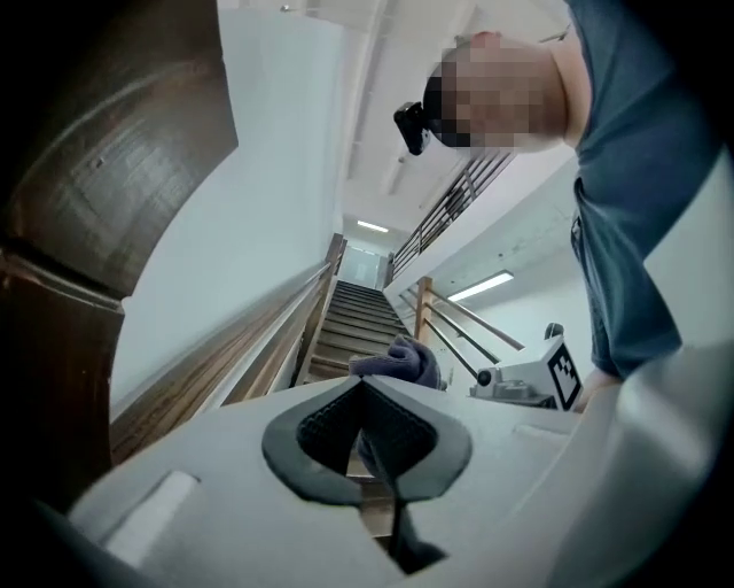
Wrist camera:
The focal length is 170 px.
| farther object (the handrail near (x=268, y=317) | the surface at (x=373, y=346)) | The surface at (x=373, y=346) |
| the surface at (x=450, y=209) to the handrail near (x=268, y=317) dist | 3.01 m |
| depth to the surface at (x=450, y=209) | 2.52 m |
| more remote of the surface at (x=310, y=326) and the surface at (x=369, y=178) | The surface at (x=369, y=178) |
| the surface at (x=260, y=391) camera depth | 0.56 m |
